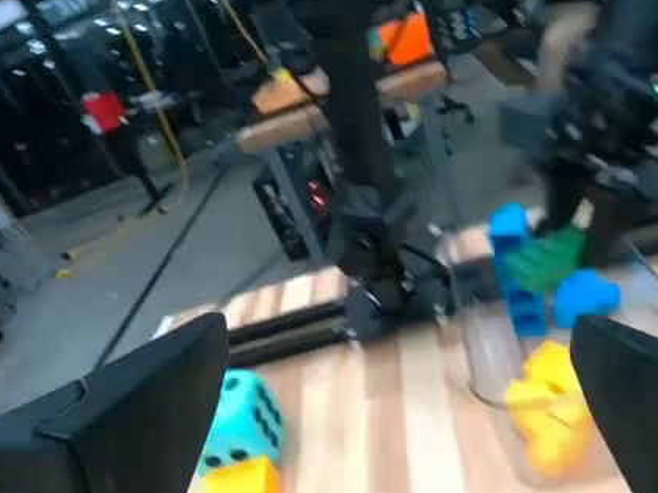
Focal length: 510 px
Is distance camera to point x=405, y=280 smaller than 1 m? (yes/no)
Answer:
yes
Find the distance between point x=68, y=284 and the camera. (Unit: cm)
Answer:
~393.4 cm
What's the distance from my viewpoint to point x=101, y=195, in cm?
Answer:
~547.8 cm
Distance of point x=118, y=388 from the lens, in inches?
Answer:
~2.9 in
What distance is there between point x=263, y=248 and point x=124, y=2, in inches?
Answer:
~111.1 in
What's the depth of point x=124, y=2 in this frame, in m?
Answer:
~4.428 m
